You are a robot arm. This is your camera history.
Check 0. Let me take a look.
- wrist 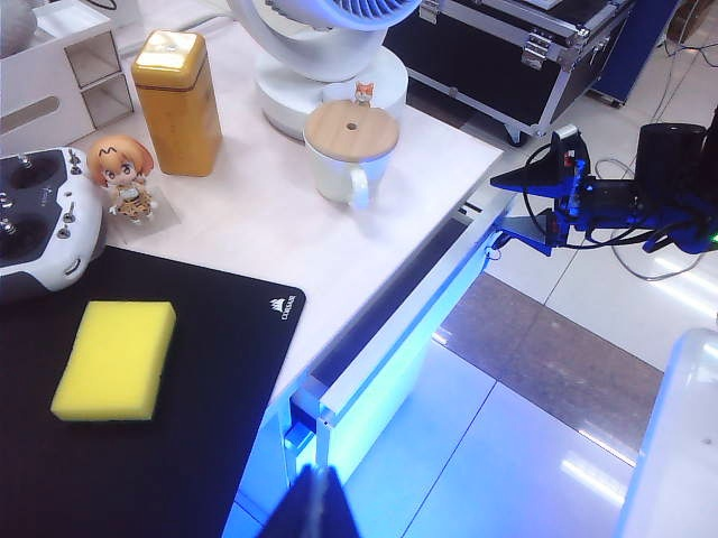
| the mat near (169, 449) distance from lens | 40.3 cm |
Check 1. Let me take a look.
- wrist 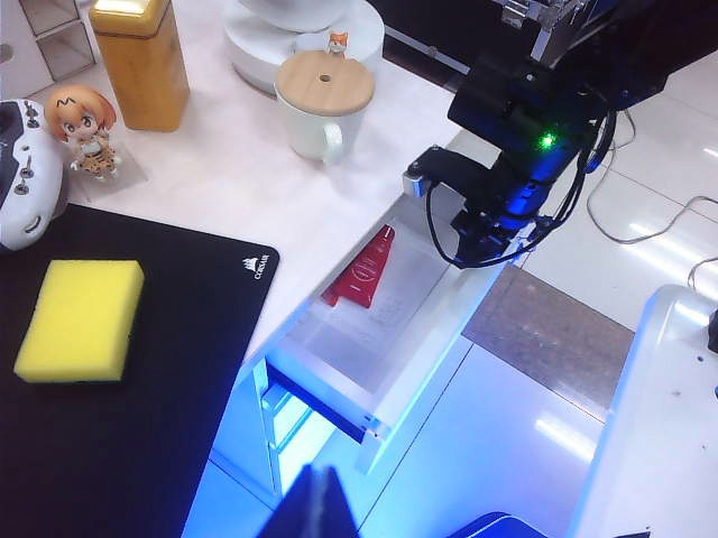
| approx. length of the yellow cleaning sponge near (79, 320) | 10.2 cm |
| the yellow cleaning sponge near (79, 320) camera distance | 39.6 cm |
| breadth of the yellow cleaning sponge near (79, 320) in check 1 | 7.3 cm |
